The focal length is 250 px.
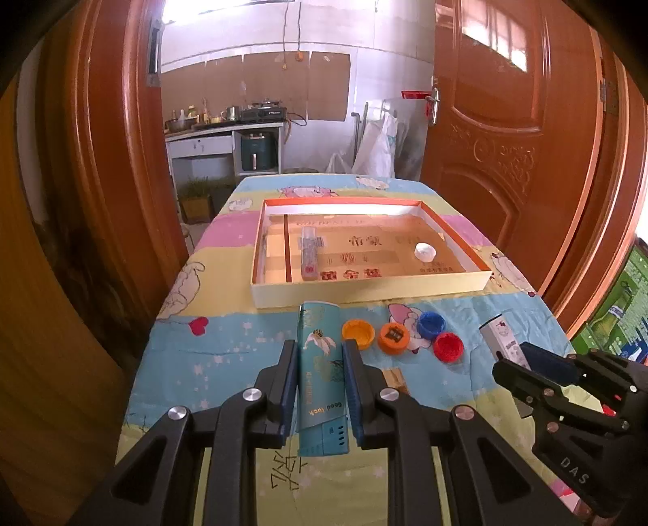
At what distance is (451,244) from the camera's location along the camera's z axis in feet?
1.178

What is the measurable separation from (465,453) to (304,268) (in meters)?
0.255

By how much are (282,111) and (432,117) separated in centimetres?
99.2

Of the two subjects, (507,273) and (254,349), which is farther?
(507,273)

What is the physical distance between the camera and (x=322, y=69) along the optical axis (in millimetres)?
1505

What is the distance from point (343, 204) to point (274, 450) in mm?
391

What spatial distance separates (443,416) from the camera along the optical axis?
6.9cm

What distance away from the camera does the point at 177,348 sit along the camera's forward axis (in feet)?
0.670

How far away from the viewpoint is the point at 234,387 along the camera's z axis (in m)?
0.183

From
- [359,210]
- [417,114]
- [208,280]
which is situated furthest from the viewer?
[417,114]

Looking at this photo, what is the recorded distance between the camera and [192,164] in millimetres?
1700

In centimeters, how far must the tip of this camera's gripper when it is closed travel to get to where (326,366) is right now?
1.6

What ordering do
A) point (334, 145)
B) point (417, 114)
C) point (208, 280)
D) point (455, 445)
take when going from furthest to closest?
point (334, 145)
point (417, 114)
point (208, 280)
point (455, 445)

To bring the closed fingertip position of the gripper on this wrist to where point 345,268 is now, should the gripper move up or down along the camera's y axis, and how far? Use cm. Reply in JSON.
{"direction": "up", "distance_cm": 5.3}

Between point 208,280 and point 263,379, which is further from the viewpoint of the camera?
point 208,280

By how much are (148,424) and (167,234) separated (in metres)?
0.222

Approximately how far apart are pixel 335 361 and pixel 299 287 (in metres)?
0.132

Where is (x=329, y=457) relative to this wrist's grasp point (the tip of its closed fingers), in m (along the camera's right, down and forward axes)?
(0.005, 0.090, 0.016)

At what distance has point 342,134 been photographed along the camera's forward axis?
1.859 metres

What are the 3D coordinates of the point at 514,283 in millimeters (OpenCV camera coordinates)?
(309, 0, 312)

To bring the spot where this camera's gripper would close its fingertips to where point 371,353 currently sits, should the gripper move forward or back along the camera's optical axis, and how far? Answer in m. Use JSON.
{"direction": "forward", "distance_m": 0.088}

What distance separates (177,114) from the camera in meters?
1.558

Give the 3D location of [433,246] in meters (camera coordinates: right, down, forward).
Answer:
(0.174, -0.057, 0.360)

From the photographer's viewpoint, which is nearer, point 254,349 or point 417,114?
point 254,349

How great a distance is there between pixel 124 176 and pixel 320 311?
0.758ft

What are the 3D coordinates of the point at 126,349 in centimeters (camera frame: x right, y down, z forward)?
(-19.6, 6.7, 18.6)

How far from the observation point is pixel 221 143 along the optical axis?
4.635ft
